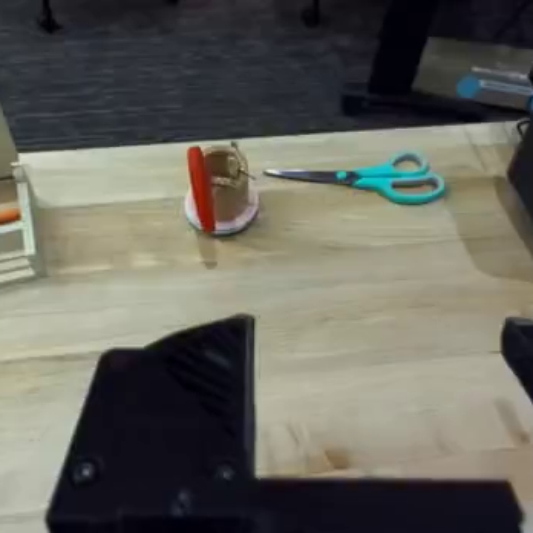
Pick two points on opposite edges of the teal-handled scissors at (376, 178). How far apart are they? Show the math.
True size ≈ 18.1 cm
Edges: (285, 178), (441, 178)
Size in the image = 441 - 285 = 156 px
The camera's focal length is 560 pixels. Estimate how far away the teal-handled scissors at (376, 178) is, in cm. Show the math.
Distance from the camera = focal length * true size / size in the image = 560 * 18.1 / 156 = 65.0 cm
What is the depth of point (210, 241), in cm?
60.2
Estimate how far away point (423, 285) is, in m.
0.581
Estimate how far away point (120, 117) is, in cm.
195.5
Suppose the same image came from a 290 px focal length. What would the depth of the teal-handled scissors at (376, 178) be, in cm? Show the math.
Distance from the camera = focal length * true size / size in the image = 290 * 18.1 / 156 = 33.6 cm
